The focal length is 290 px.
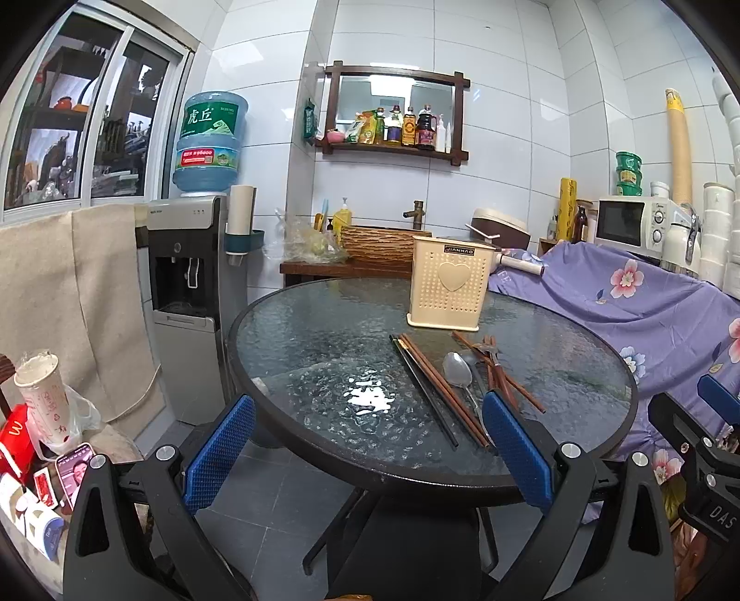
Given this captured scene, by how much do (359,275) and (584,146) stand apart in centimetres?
148.2

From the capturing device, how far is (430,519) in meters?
0.214

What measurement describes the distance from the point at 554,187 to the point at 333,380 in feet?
5.507

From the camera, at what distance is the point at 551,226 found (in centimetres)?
131.8

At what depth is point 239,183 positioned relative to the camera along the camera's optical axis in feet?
3.232

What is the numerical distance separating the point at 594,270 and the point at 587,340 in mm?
650

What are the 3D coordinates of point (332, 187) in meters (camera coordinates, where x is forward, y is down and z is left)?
(1.359, -0.640, 0.193)

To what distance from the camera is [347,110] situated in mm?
1233

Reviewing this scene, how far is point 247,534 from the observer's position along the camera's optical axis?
23.95 inches

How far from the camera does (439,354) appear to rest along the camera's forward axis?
0.400m

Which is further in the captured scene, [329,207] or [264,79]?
[329,207]

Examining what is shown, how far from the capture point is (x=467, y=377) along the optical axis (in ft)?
1.057

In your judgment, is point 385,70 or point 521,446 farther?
point 385,70

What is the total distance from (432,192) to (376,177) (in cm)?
29.6

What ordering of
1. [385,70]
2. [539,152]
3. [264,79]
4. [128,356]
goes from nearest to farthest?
[128,356] < [264,79] < [385,70] < [539,152]

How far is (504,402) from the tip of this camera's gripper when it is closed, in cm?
6.2

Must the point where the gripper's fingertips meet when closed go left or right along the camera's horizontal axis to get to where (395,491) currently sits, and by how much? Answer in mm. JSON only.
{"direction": "right", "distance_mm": 20}

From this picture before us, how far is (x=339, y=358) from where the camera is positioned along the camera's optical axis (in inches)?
14.65

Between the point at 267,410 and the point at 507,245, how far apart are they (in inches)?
48.90

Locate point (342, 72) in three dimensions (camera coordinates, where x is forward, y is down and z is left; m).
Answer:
(1.117, -1.275, 0.148)

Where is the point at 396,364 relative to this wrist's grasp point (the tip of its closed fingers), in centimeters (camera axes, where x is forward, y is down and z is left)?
(23.4, 3.5, -3.5)

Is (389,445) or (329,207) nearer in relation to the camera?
(389,445)

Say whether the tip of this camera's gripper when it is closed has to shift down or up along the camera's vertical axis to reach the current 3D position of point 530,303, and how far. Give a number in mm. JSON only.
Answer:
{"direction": "up", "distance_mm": 56}

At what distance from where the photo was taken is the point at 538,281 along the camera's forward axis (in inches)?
36.98

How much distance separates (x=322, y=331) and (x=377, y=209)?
109.5 centimetres

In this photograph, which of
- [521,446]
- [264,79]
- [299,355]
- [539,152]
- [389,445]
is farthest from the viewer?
[539,152]

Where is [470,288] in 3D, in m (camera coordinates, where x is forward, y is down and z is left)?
(0.473, -0.039, -0.175)
